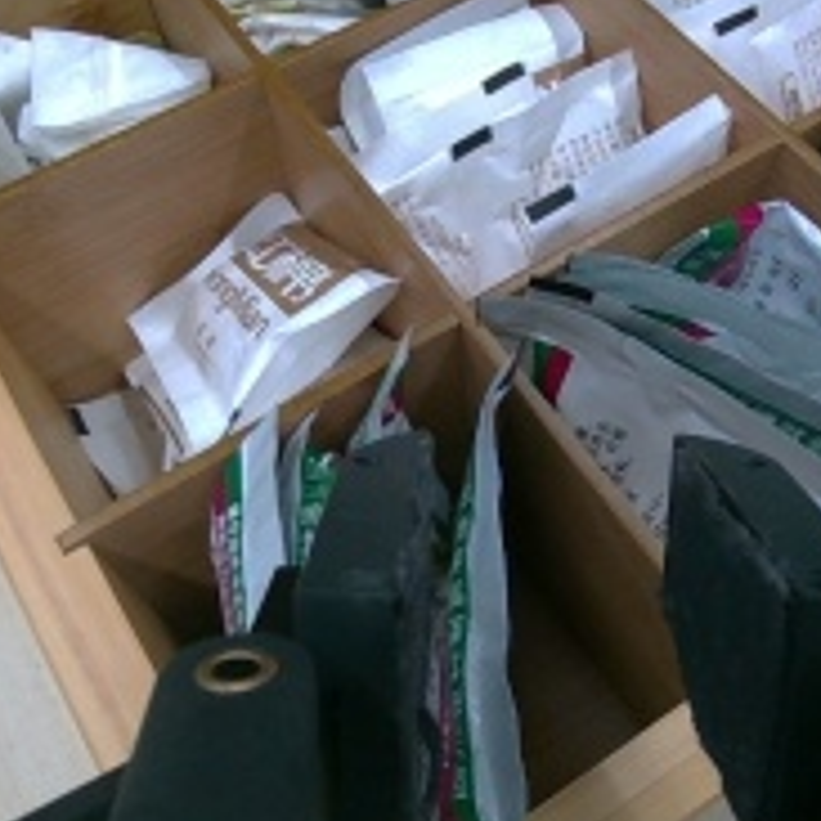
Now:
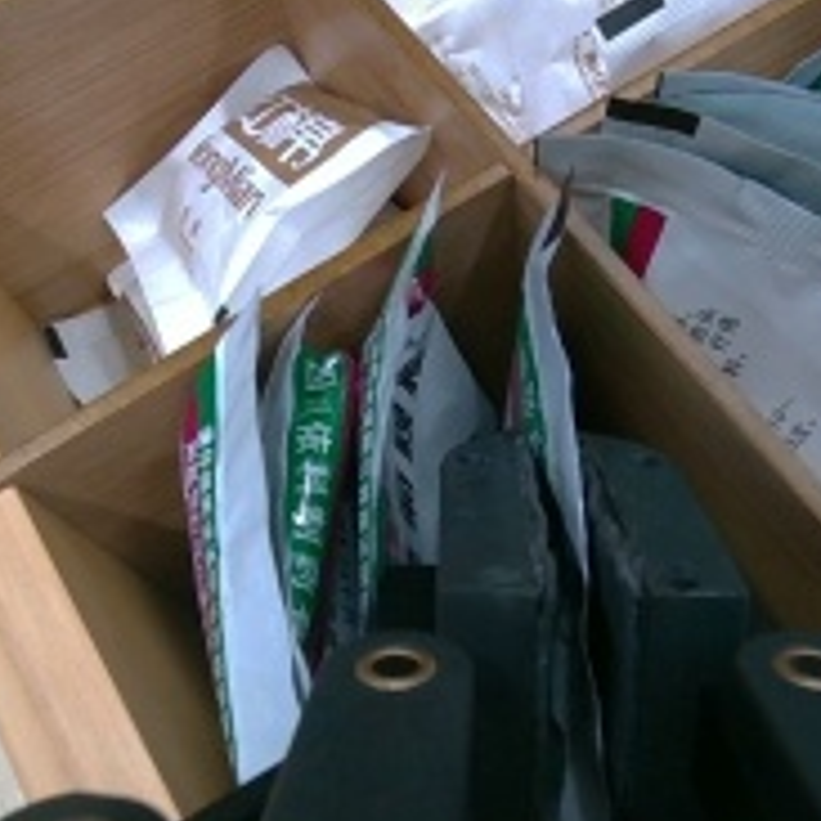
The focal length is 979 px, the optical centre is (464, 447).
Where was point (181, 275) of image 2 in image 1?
[197, 377]
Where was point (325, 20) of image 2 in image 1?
[315, 174]
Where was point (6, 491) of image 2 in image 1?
[82, 548]
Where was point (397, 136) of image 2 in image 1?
[374, 284]
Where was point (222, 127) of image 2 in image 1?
[231, 258]
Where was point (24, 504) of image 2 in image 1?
[95, 558]
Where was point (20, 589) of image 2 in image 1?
[93, 621]
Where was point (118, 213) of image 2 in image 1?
[139, 319]
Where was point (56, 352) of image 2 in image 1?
[79, 429]
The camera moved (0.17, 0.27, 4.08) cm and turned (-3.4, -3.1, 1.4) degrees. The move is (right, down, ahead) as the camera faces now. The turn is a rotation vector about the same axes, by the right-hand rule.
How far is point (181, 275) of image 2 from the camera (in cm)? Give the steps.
In image 1: (197, 377)
Lens distortion: small
Corrected for the turn = (197, 377) rotated by (3.4, 3.1, -1.4) degrees = (249, 325)
Parallax in x = 249 - 181 = 68 px
Pixels from centre = 249 - 464 = -215 px
Depth = (focal length × move right - pixels from centre × move ahead) / parallax = (979 × 0.17 - (-215) × 4.08) / 68 = (166.43 - (-877.2)) / 68 = 1043.63 / 68 = 15.3 cm
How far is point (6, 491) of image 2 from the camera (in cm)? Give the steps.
In image 1: (82, 548)
Lens distortion: small
Corrected for the turn = (82, 548) rotated by (3.4, 3.1, -1.4) degrees = (145, 497)
Parallax in x = 145 - 6 = 139 px
Pixels from centre = 145 - 464 = -319 px
Depth = (focal length × move right - pixels from centre × move ahead) / parallax = (979 × 0.17 - (-319) × 4.08) / 139 = (166.43 - (-1301.52)) / 139 = 1467.95 / 139 = 10.6 cm
